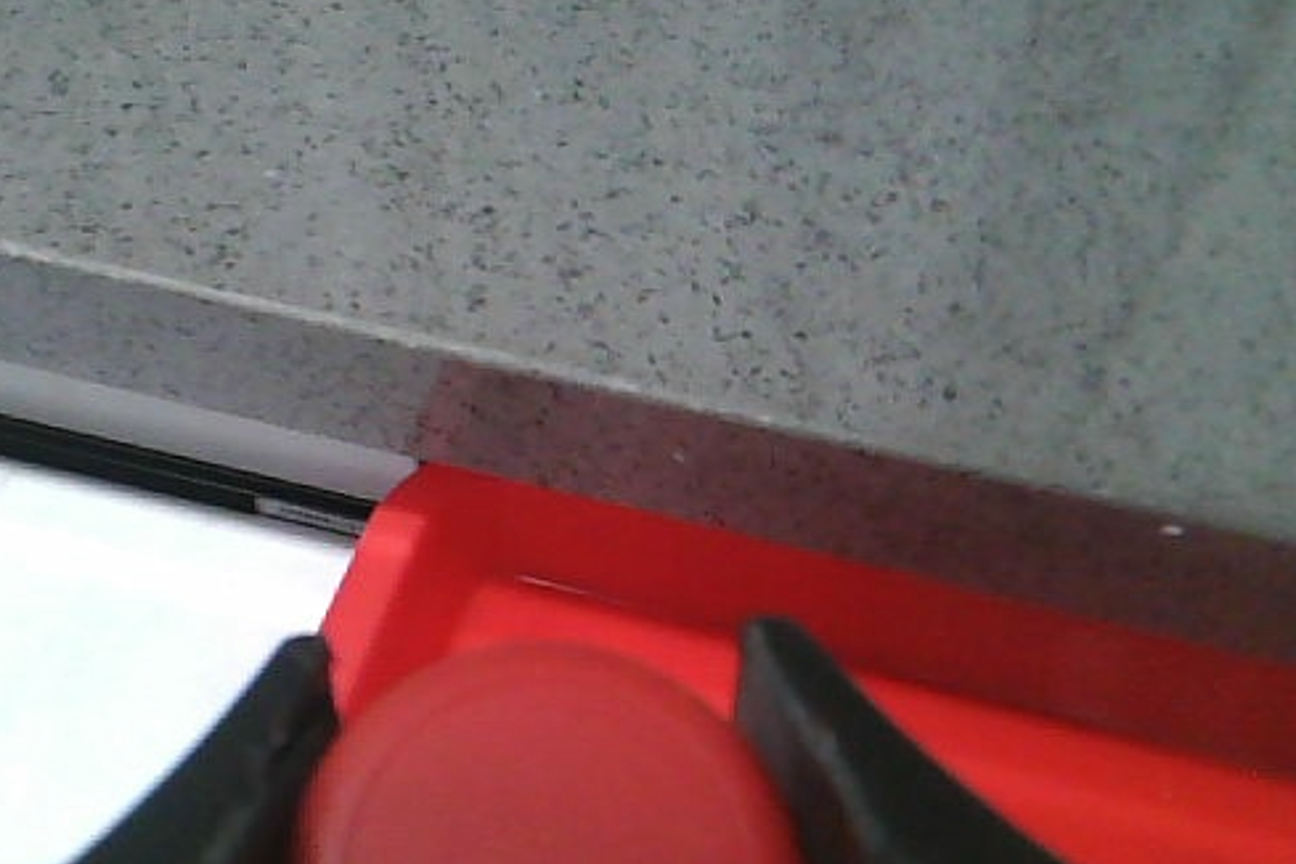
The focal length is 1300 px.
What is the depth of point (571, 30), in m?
0.350
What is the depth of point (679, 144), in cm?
31.8
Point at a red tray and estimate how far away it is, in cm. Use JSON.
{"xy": [1204, 780], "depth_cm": 29.8}
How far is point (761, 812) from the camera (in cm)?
9.0
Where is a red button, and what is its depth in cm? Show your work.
Pixel: (544, 846)
Opposite edges: (298, 841), (793, 841)
Apparent size = 793 - 298 = 495 px
Actual size ≈ 3.4 cm
Depth = focal length · actual size / apparent size = 1300 · 3.4 / 495 = 8.9 cm
